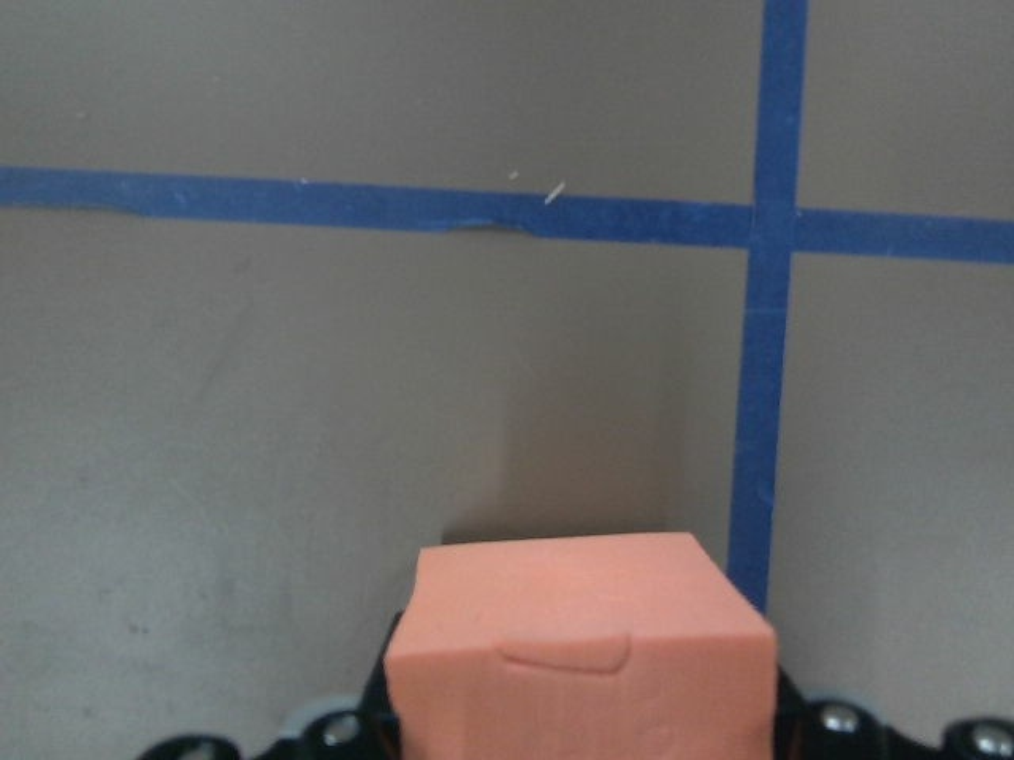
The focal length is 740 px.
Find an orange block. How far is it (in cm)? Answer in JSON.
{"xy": [596, 648], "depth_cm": 11.4}
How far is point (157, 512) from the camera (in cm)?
17.3
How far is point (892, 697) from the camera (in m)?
0.175
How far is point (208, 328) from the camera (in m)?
0.169
